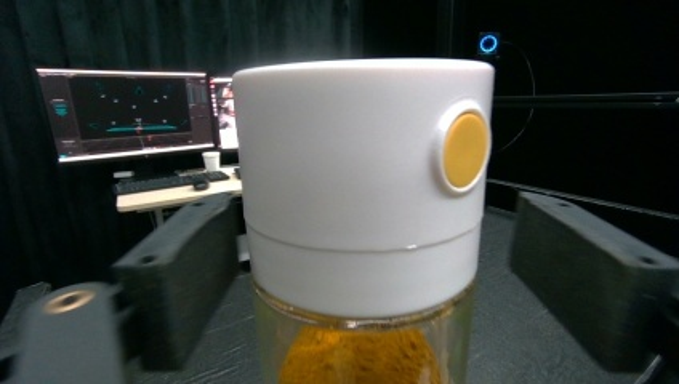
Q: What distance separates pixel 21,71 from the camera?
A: 1.27 metres
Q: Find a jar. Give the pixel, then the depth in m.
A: 361,183, 0.06 metres
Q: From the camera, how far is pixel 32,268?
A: 1.39 metres
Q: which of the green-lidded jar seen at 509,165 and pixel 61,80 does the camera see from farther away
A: green-lidded jar not found
